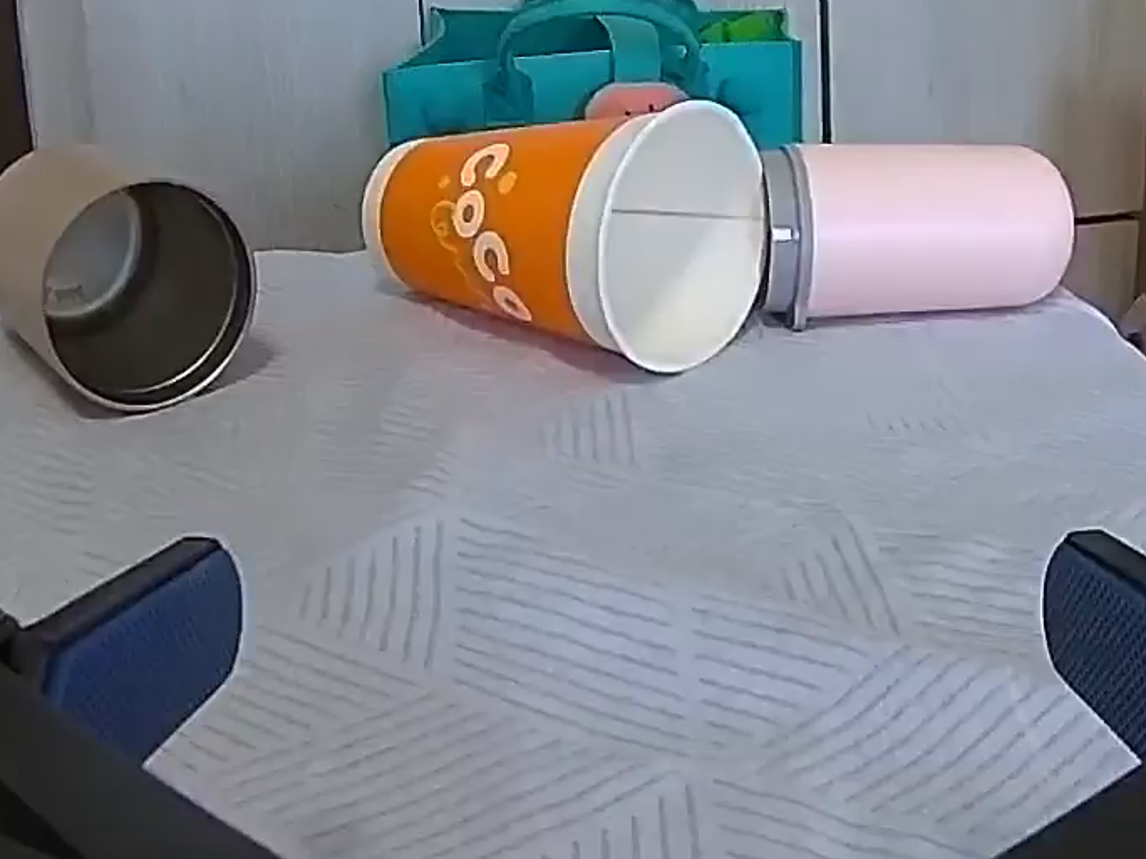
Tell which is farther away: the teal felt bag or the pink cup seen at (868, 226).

The teal felt bag is further.

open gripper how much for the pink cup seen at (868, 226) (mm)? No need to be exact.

About 59 millimeters, judging by the image.

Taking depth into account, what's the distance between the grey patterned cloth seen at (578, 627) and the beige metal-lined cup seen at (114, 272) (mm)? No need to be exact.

Somewhere around 234 millimeters.

